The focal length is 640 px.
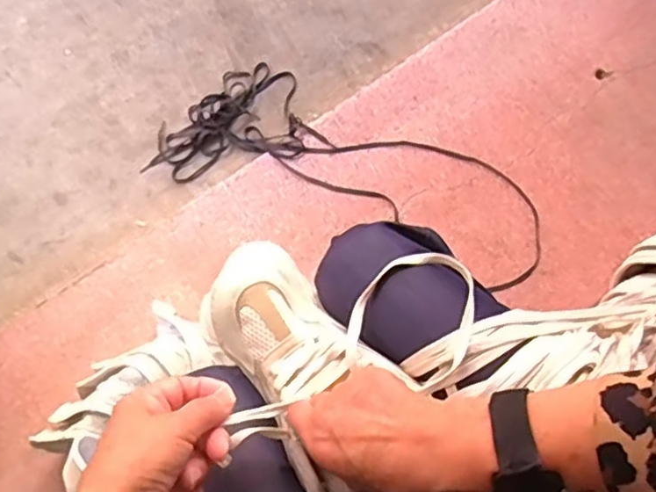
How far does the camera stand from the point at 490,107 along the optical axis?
1031mm

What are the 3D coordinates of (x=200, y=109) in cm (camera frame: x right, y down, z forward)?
(-20.6, -22.1, 104.0)

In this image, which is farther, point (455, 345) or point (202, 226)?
point (202, 226)

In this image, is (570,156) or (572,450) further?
(570,156)

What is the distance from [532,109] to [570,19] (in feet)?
0.648

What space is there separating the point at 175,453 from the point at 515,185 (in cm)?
76.7

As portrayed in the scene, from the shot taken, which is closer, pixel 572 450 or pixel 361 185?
pixel 572 450

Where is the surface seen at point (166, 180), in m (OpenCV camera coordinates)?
(-0.254, -0.103, 1.013)

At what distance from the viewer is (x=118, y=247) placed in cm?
97.5

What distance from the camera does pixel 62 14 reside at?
1.154m

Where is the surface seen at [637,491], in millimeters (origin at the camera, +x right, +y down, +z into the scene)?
(155, 123, 316)

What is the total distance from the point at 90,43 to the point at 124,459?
3.176ft

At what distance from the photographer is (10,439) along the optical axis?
879 millimetres

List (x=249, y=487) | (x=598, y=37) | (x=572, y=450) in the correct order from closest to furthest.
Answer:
(x=572, y=450), (x=249, y=487), (x=598, y=37)

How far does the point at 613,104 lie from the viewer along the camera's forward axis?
104.2 centimetres

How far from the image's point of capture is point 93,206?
1.009m

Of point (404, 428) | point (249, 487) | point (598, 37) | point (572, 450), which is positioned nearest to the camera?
point (572, 450)

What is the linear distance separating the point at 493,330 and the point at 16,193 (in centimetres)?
84.5

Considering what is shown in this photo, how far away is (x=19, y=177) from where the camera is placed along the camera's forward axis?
3.404ft

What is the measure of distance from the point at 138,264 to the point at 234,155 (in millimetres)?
227

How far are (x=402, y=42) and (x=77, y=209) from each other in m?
0.605

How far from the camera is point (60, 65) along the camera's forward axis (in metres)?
1.116

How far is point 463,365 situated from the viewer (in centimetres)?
45.5
